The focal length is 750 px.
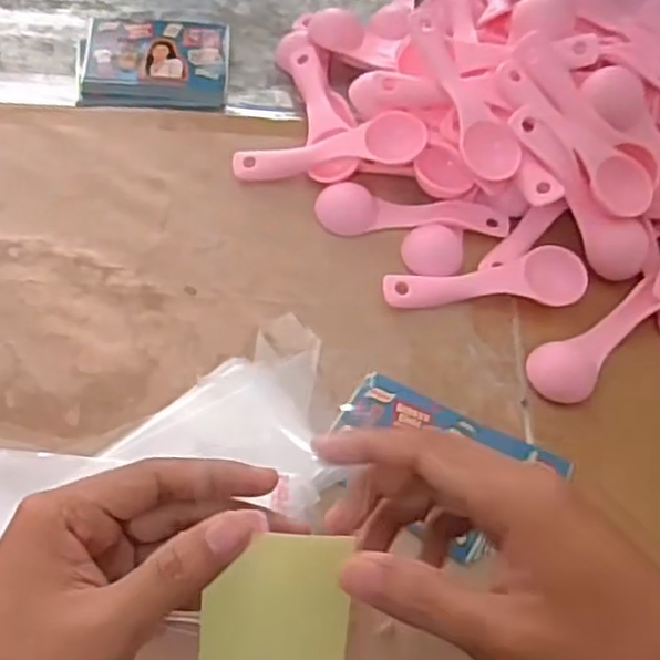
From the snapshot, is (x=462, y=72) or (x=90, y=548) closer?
(x=90, y=548)

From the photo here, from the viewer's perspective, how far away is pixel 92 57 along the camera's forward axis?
19.39 inches

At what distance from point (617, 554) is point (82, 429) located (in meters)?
0.253

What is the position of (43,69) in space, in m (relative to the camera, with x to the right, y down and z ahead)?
(-0.191, -0.169, 0.500)

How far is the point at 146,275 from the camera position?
1.377 feet

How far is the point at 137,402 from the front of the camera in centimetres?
38.0

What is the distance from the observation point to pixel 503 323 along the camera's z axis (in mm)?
430

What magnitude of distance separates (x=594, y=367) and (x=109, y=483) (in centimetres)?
27.0

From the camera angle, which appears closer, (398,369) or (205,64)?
(398,369)

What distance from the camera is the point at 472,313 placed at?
43.2 cm

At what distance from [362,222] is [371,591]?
0.813ft

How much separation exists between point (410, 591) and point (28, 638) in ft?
0.434

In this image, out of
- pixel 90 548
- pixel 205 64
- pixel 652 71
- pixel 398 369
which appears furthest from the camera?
pixel 205 64

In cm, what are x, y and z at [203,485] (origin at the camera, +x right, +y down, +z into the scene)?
(-5.1, 6.2, 28.6)

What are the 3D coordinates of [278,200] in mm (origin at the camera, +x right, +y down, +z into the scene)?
(-33, -74, 455)

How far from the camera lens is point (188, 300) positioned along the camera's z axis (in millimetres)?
416

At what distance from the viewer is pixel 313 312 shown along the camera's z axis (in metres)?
0.424

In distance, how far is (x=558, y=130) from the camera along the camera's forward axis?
445 mm

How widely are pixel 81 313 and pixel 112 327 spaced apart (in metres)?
0.019

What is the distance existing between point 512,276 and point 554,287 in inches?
0.95

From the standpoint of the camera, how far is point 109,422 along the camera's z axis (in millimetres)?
374

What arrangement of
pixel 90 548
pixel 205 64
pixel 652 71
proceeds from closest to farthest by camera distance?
pixel 90 548 < pixel 652 71 < pixel 205 64
